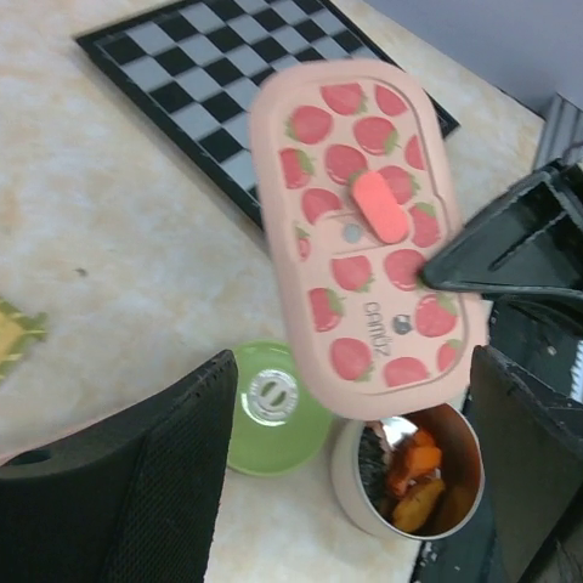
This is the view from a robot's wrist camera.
If you numbered the pink lunch box lid near [385, 334] and the green round lid near [282, 422] from right to left, which would get number 1: the green round lid near [282, 422] or the pink lunch box lid near [385, 334]? Answer: the pink lunch box lid
If a wiper moved rightward across the whole photo, which would it pass later, the pink lunch box lid near [385, 334] or the green round lid near [282, 422]? Answer: the pink lunch box lid
If the green round lid near [282, 422] were perfectly sharp in this shot, would any blur on the pink lunch box lid near [385, 334] come from it being in front of the focus or behind the focus? Answer: in front of the focus
If the photo were flipped upside down, which of the pink lunch box lid near [385, 334] or the green round lid near [282, 422] would end up nearer the bottom edge? Answer: the pink lunch box lid
